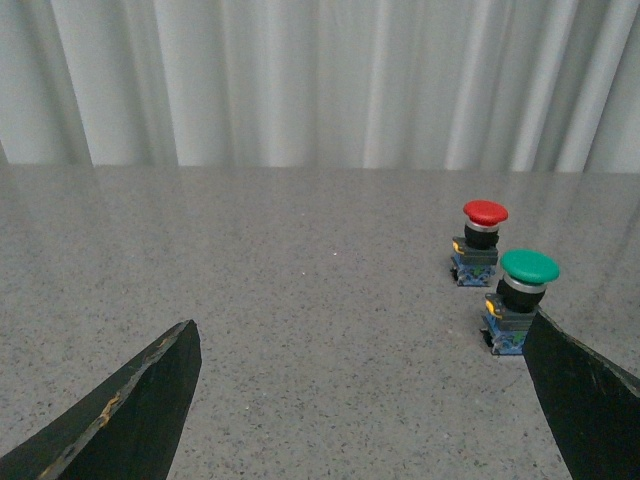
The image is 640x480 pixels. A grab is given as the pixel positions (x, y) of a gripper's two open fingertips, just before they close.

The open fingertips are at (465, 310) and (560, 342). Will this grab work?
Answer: No

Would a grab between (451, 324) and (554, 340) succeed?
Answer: No

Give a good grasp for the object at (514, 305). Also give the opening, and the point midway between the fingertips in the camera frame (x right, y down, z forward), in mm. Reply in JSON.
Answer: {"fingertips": [[478, 284], [565, 310]], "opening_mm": 59, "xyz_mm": [146, 37, 289]}

